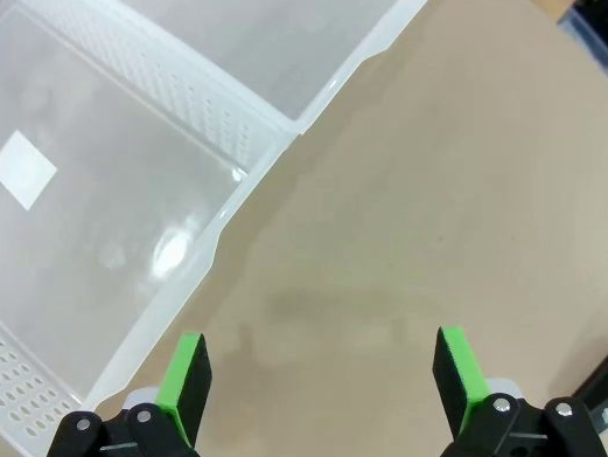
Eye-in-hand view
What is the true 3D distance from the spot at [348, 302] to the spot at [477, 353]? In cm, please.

10.3 centimetres.

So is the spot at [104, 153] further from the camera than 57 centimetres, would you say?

No.

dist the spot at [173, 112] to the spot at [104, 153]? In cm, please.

5.3 centimetres.

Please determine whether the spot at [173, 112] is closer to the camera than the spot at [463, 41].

Yes.

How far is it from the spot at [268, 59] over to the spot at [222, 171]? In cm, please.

8.6 centimetres.

